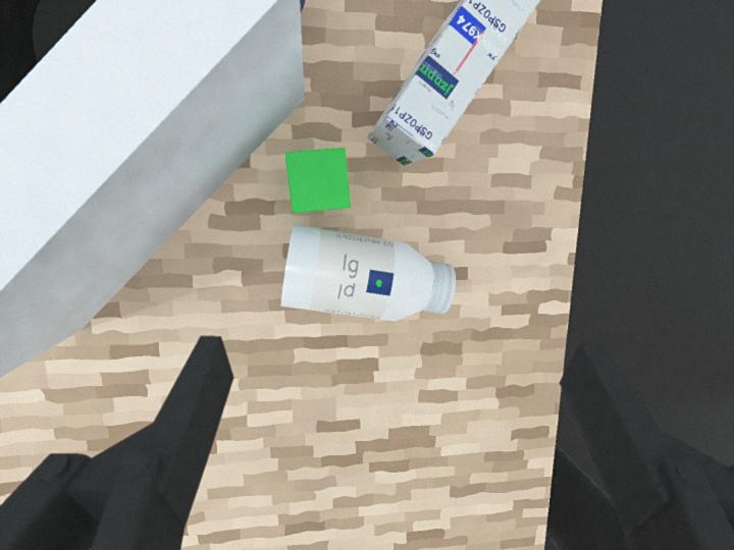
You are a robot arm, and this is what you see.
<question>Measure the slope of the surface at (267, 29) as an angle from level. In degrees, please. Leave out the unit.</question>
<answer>90</answer>
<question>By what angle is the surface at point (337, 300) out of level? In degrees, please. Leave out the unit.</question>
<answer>31</answer>
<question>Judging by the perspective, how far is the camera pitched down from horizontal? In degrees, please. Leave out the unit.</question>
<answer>76</answer>
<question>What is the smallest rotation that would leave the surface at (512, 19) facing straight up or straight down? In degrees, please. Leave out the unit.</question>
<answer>0</answer>
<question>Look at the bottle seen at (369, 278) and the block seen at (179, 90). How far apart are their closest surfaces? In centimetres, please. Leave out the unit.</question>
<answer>4</answer>
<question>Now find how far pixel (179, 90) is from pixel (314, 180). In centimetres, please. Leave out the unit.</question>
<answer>11</answer>
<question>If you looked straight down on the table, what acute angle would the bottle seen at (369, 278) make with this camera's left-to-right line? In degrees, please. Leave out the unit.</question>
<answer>10</answer>
